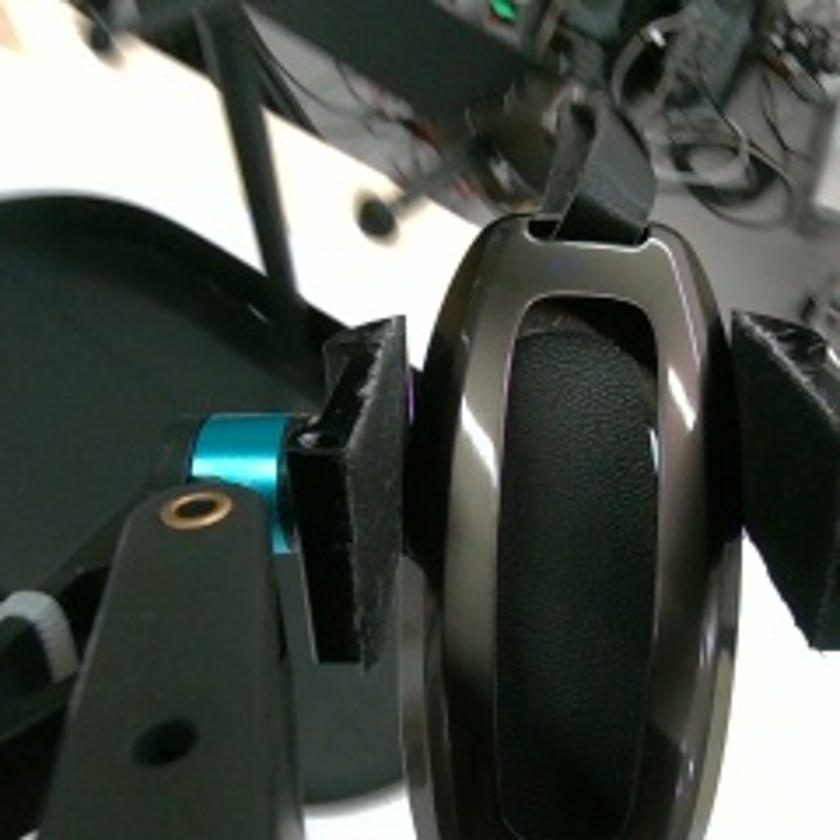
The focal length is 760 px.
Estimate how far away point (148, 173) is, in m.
0.367
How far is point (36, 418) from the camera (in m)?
0.286
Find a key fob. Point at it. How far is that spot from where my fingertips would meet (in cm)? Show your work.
Where the fingertips would meet: at (566, 463), depth ≈ 11.2 cm
Key fob: at (572, 526), depth ≈ 9.7 cm
Ahead = object depth − fingertip depth = 9.7 − 11.2 = -1.5 cm
Right of the fingertips ≈ 0.0 cm
Down from the fingertips ≈ 0.7 cm
Distance = √(ahead² + right² + down²) = √((-1.5)² + 0.0² + 0.7²) = 1.7 cm
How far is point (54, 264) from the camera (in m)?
0.326
